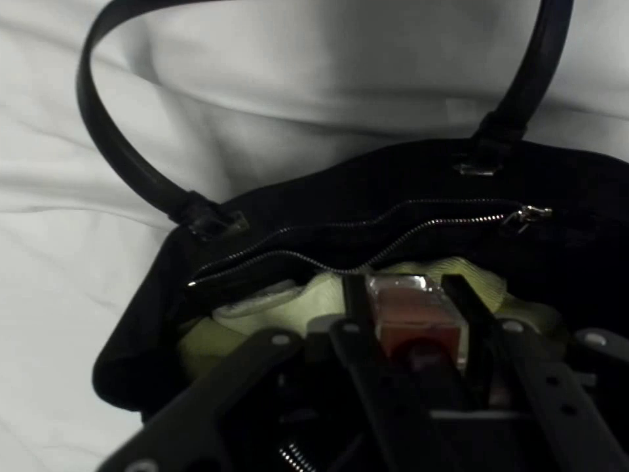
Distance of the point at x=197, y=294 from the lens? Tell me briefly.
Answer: Approximately 28.4 centimeters.
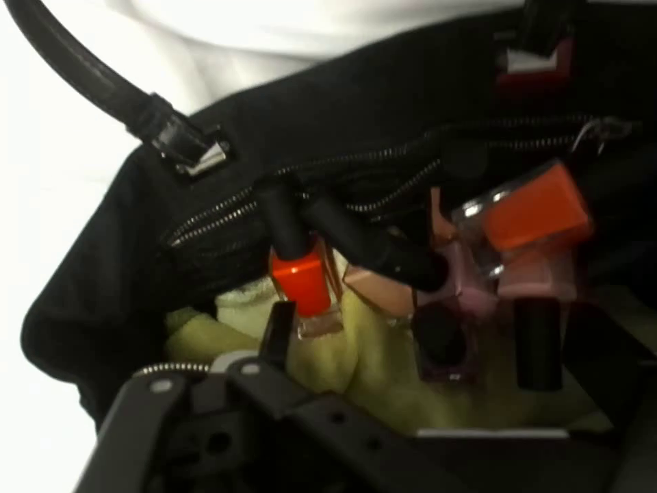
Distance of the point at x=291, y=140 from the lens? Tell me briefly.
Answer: Approximately 19.8 centimeters.
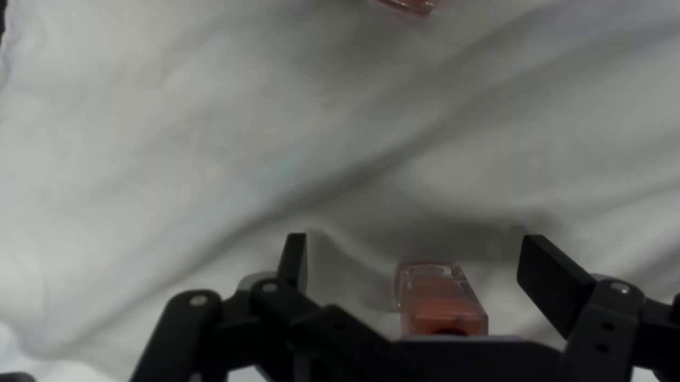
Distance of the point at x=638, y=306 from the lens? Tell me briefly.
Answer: Approximately 10.8 centimeters.
